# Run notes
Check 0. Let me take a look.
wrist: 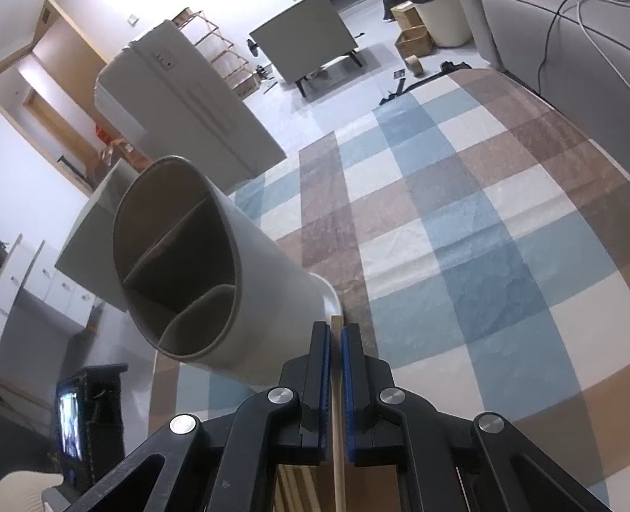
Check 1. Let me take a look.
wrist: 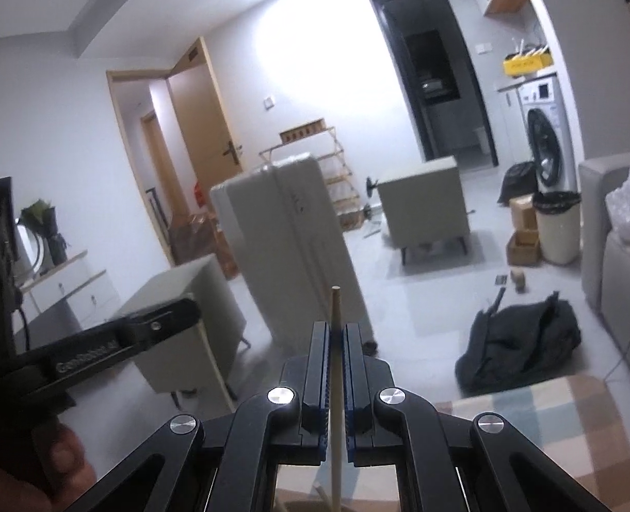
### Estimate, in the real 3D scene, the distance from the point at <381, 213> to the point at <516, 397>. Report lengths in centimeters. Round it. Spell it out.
Two hundred thirty-four centimetres

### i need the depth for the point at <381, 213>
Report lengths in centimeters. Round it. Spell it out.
Two hundred sixty-two centimetres

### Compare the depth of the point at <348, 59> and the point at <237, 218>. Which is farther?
The point at <348, 59>

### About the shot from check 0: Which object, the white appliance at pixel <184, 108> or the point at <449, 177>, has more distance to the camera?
The white appliance at pixel <184, 108>

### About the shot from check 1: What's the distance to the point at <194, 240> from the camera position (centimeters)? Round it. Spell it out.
Two hundred forty-eight centimetres

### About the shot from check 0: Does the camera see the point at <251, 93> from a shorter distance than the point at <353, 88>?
No

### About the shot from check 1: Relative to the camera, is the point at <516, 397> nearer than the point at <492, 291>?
Yes

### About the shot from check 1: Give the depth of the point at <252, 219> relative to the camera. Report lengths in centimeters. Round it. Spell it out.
Eighty-seven centimetres

